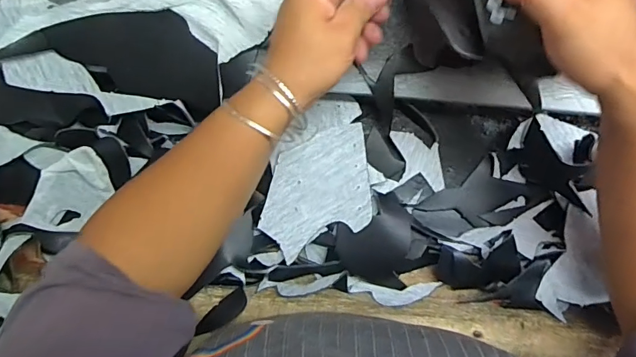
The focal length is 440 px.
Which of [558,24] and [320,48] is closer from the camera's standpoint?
[558,24]

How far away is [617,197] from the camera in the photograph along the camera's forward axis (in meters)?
0.31

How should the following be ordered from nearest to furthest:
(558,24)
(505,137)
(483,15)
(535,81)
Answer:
(558,24) → (483,15) → (535,81) → (505,137)

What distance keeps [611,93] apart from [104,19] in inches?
15.84

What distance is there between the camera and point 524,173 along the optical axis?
43.1 cm

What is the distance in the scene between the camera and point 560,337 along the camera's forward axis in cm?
39.8

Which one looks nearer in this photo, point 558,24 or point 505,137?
point 558,24

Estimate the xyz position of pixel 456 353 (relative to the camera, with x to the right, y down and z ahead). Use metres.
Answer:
(0.088, 0.111, 0.278)

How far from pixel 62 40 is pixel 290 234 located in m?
0.27

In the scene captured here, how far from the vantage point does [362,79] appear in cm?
39.8

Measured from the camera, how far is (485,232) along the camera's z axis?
1.367ft

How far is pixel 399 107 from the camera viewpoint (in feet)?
1.40

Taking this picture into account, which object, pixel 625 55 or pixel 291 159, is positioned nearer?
pixel 625 55

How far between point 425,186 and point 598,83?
194 mm

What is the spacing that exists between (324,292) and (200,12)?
286 millimetres

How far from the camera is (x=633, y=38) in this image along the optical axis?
25.5 centimetres

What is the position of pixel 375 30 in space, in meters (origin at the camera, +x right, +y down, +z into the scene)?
(0.046, -0.119, 0.354)

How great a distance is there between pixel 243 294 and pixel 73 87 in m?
0.25

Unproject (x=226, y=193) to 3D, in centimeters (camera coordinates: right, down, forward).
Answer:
(-7.1, 1.1, 34.1)

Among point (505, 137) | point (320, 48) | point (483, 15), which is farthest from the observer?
point (505, 137)

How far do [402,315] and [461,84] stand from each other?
21.7 cm

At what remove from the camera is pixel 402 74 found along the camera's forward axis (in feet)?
1.29

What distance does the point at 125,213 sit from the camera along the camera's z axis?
1.047 ft
